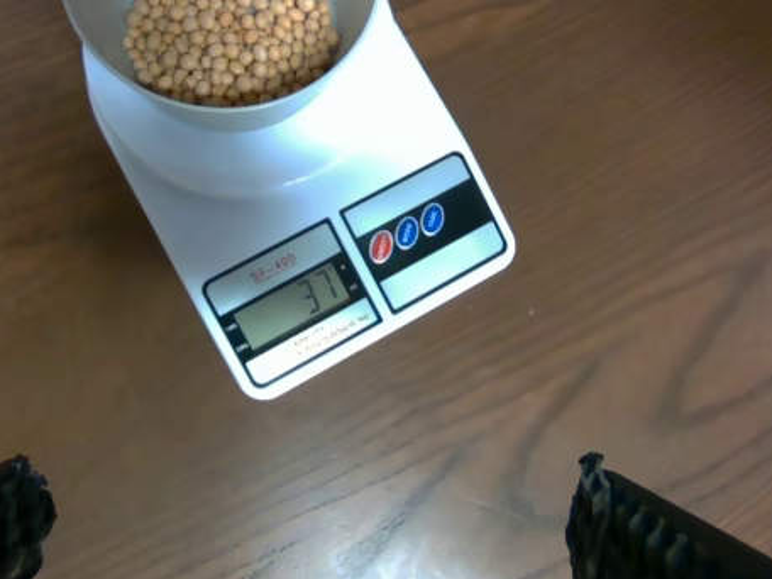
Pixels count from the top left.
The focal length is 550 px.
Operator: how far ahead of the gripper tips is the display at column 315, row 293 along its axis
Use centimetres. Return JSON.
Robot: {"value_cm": 16.3}
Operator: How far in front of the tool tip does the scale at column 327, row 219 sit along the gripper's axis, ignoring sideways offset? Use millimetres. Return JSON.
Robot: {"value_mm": 180}
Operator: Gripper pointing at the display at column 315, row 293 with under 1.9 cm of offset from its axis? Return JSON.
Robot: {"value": false}
